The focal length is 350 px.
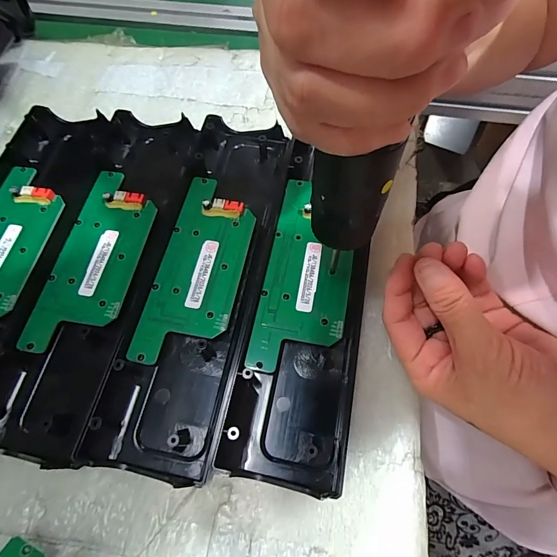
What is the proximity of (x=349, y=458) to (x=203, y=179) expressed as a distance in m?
0.209

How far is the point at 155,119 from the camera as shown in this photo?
29.7 cm

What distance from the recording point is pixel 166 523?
7.14 inches

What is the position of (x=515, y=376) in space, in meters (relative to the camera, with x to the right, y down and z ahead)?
(0.104, 0.043, 0.154)

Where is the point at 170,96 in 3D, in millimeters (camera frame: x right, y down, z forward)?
(-96, -162, 311)

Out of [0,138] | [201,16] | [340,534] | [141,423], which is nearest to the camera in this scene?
[340,534]

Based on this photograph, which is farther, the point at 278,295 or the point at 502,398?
the point at 278,295

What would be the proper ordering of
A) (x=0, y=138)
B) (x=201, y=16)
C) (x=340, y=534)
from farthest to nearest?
(x=201, y=16)
(x=0, y=138)
(x=340, y=534)

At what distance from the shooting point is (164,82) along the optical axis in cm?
31.8

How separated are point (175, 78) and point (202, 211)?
0.522 ft

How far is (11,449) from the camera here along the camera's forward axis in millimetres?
190

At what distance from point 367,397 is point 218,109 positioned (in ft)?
0.861

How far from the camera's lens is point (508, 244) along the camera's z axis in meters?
0.206

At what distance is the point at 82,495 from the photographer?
189mm

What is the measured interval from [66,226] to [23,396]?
116 mm

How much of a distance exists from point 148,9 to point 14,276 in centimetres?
32.9

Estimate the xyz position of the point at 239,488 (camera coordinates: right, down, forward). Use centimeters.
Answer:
(-2.1, 11.3, 18.8)

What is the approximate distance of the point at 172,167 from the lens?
0.915 ft

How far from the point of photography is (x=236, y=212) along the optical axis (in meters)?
0.244

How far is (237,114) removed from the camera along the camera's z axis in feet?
0.996

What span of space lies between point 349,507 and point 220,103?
0.314 meters

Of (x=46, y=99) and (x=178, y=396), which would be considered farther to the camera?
(x=46, y=99)

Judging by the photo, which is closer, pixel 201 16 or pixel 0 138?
pixel 0 138
